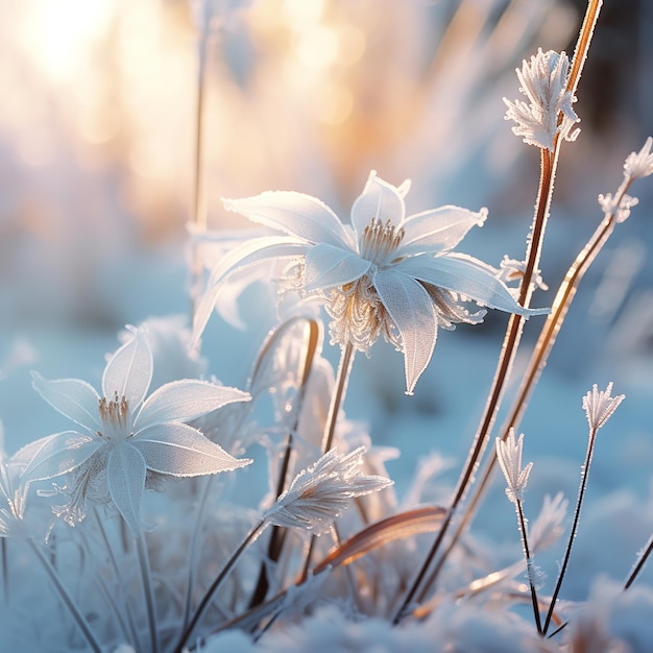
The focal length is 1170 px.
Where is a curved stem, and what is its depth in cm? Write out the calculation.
Location: (574, 527)
Opposite edges: (545, 633), (595, 429)
Span in pixels = √((595 − 545)² + (633 − 429)²) = 210 px
Real span ≈ 4.1 cm
Depth = focal length × real span / span in pixels = 1170 × 4.1 / 210 = 22.8 cm
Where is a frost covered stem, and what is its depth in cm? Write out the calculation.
Location: (493, 391)
Opposite edges: (397, 621), (552, 158)
Span in pixels = √((552 − 397)² + (621 − 158)²) = 488 px
Real span ≈ 9.8 cm
Depth = focal length × real span / span in pixels = 1170 × 9.8 / 488 = 23.5 cm
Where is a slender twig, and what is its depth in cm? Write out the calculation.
Location: (200, 152)
Opposite edges: (191, 315), (203, 2)
Span in pixels = √((203 − 191)² + (315 − 2)²) = 313 px
Real span ≈ 8.2 cm
Depth = focal length × real span / span in pixels = 1170 × 8.2 / 313 = 30.7 cm
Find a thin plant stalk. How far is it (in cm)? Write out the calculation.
Location: (540, 357)
Opposite edges: (437, 570), (625, 185)
Span in pixels = √((625 − 437)² + (570 − 185)²) = 428 px
Real span ≈ 8.9 cm
Depth = focal length × real span / span in pixels = 1170 × 8.9 / 428 = 24.3 cm
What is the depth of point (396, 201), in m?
0.24
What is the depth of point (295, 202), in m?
0.23
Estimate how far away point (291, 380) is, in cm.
27.7
